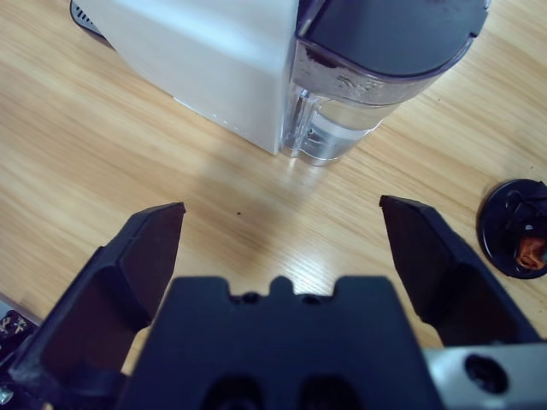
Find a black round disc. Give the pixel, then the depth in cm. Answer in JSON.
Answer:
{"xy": [513, 225], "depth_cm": 27.0}

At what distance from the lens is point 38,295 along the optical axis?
25.5cm

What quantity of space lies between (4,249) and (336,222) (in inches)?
13.82

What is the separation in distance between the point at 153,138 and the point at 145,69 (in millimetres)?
65

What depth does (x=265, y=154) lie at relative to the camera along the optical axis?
0.274 meters

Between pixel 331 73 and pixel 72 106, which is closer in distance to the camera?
pixel 331 73

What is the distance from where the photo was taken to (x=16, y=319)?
23.4 cm

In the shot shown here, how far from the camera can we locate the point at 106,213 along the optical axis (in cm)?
26.3

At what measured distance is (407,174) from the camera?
0.918 feet

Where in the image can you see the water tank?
[342,120]

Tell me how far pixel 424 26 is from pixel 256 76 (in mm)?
84

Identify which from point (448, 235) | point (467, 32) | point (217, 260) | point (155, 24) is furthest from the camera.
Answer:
point (217, 260)

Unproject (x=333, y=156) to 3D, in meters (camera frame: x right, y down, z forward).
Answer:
(0.051, -0.058, 0.245)

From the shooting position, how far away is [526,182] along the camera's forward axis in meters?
0.276

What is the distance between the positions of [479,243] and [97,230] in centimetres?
41.0

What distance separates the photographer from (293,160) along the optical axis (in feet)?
0.903

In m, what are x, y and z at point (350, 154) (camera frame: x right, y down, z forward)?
(0.077, -0.069, 0.278)

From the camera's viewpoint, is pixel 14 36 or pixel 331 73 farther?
pixel 14 36

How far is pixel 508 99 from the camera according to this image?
0.290m
